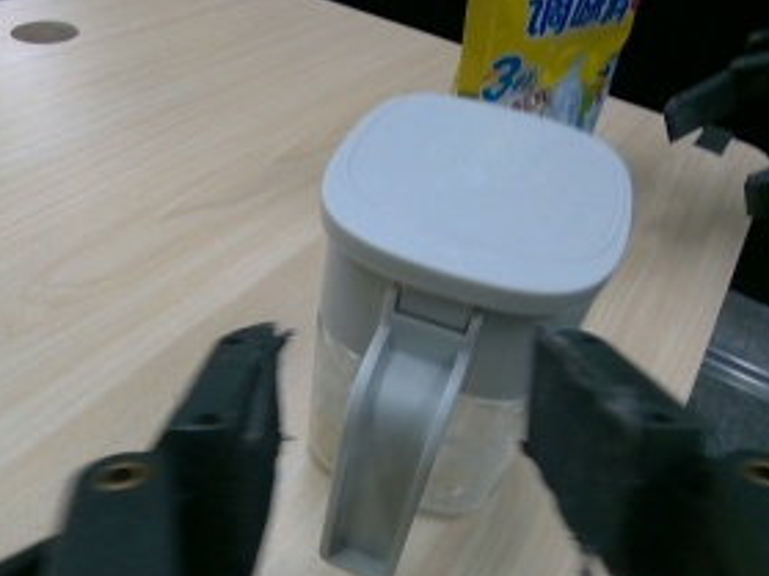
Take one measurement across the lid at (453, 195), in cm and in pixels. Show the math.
Physical size ≈ 7.3 cm
Endpoints: (332, 160), (623, 245)
Apparent size = √((623 - 332)² + (245 - 160)²) = 303 px
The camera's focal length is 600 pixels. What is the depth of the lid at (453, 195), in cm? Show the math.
Depth = focal length · physical size / apparent size = 600 · 7.3 / 303 = 14.5 cm
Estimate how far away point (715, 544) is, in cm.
6.3
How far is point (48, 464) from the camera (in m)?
0.209
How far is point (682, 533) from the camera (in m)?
0.071
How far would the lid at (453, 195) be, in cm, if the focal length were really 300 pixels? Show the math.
Depth = focal length · physical size / apparent size = 300 · 7.3 / 303 = 7.2 cm
